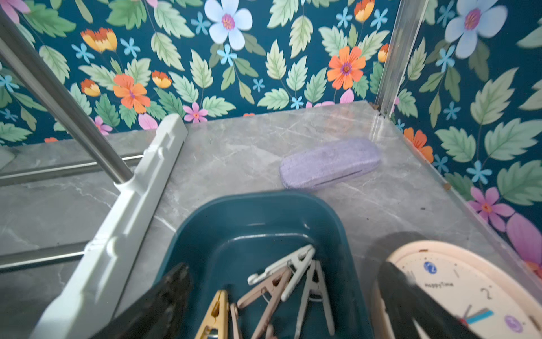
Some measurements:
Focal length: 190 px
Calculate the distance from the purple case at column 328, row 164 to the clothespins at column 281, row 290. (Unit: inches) 6.3
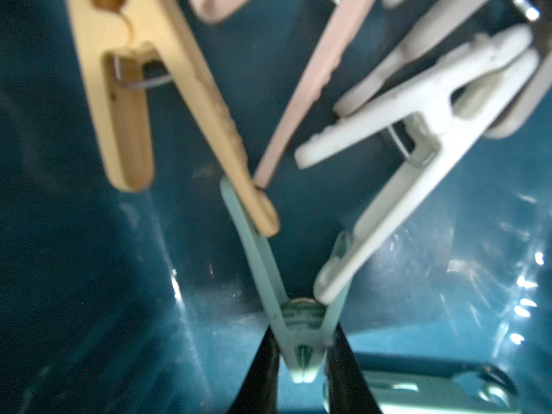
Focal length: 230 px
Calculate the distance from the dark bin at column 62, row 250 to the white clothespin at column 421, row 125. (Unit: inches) 3.7
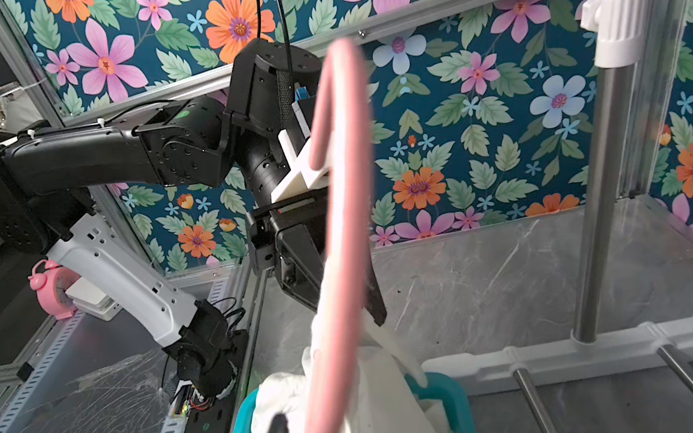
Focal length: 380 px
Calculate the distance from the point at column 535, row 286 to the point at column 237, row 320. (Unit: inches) 20.4
